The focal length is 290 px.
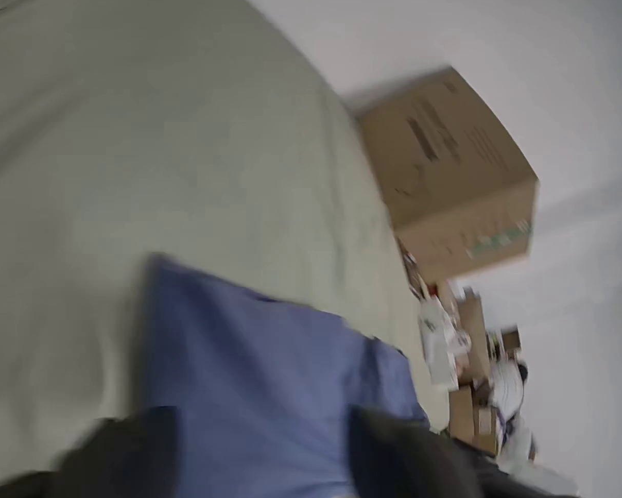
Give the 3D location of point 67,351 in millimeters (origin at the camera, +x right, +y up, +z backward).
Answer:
(-107, -43, -92)

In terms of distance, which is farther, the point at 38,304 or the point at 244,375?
the point at 244,375

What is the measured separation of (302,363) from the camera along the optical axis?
225 mm

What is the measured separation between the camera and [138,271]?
14.0 centimetres

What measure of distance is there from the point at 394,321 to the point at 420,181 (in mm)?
587

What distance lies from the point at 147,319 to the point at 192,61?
28.3cm

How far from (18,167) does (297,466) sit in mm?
267

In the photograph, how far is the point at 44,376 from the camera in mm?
79

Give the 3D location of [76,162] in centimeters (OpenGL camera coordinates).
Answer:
(-13.0, 5.5, -12.7)

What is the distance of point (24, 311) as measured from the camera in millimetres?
81

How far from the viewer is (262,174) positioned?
0.29 metres

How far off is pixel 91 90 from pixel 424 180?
0.95 m

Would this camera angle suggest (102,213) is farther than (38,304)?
Yes

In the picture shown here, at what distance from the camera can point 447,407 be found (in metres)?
0.89

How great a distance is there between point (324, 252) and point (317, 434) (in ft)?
0.67

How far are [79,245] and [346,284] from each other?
12.23 inches

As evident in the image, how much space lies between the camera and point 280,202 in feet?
1.00

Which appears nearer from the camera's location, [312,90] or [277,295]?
[277,295]

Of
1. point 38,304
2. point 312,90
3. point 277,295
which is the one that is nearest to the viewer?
point 38,304

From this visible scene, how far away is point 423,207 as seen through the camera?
0.90 m

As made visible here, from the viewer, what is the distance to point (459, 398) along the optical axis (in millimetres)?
1372

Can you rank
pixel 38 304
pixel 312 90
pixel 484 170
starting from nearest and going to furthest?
pixel 38 304
pixel 312 90
pixel 484 170

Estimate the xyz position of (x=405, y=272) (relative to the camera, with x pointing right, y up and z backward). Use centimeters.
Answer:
(25.3, -5.7, -76.2)
